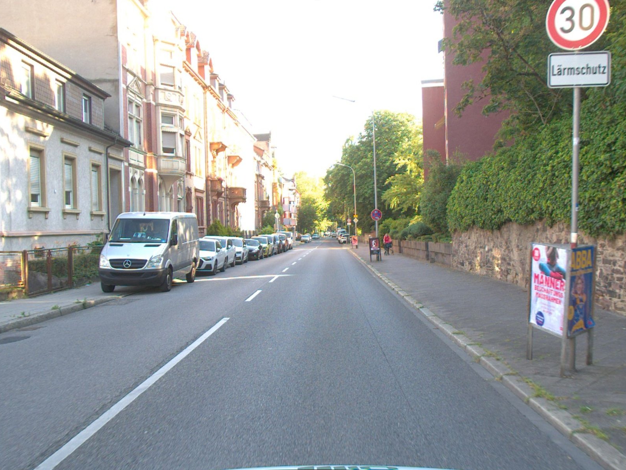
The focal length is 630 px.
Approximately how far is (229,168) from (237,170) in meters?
6.30

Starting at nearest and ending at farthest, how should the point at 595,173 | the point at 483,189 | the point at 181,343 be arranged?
the point at 181,343
the point at 595,173
the point at 483,189

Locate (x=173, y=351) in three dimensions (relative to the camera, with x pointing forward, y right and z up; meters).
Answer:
(8.44, -1.87, -1.48)

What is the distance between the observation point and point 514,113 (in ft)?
57.0

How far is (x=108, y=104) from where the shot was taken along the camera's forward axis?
3130 cm

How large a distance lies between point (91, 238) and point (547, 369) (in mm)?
23566

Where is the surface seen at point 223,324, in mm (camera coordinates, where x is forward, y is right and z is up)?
(11004, -1553, -1479)

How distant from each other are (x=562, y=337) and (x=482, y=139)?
25.8 m

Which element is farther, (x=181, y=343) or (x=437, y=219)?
(x=437, y=219)

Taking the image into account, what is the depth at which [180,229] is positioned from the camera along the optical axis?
66.1 feet

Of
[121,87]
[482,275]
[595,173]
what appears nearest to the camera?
[595,173]

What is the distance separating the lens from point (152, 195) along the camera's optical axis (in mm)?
36032

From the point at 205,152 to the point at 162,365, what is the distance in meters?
45.8

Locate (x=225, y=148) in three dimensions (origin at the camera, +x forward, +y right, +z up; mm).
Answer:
(55773, -7692, 7249)

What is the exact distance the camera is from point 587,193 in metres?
10.6

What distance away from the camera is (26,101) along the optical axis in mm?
21148

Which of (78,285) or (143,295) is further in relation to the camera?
(78,285)

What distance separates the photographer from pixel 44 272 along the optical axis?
20.0 metres

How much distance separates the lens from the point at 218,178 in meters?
53.5

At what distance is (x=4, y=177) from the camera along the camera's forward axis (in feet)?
65.4

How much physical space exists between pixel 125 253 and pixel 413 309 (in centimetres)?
903

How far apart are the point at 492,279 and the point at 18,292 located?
41.2ft

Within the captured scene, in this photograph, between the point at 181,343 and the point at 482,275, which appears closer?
the point at 181,343
